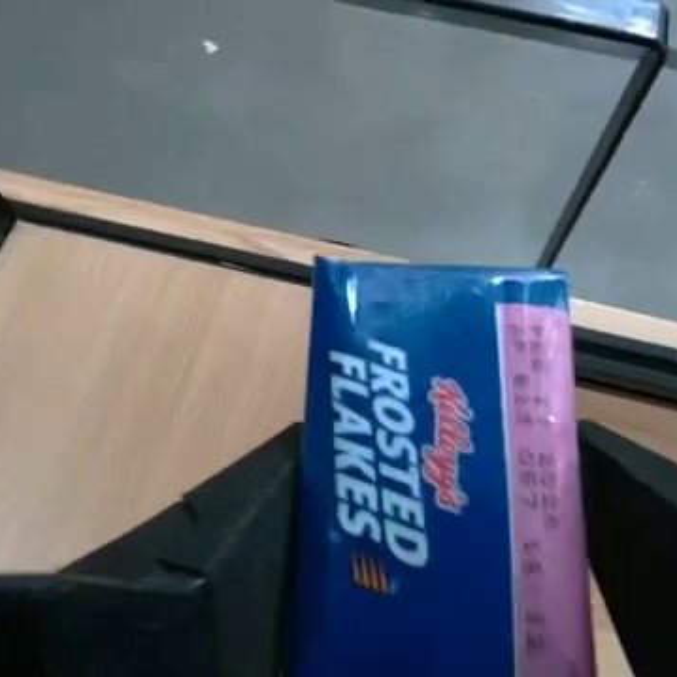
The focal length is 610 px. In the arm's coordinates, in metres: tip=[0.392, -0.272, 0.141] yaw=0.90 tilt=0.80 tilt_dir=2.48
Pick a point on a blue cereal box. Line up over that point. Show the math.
Blue cereal box: at (447, 493)
Where the gripper would land: (449, 446)
Gap right in the picture ~ -0.002 m
Gap up in the picture ~ -0.013 m
Picture right, in the arm's axes = (cos(yaw), sin(yaw)) = (cos(0.90), sin(0.90)) = (0.622, 0.783)
Picture up, in the arm's axes = (-sin(yaw), cos(yaw)) = (-0.783, 0.622)
Move = gap right * picture right + gap up * picture up = -0.002 * (0.622, 0.783) + (-0.013) * (-0.783, 0.622) = (0.009, -0.010) m
New position = tip + move = (0.392, -0.272) + (0.009, -0.010) = (0.401, -0.282) m
Length of the move = sqrt(0.009**2 + (-0.010)**2) = 0.013 m
Lined up before the move (within 0.02 m)? 0.013 < 0.02, so yes
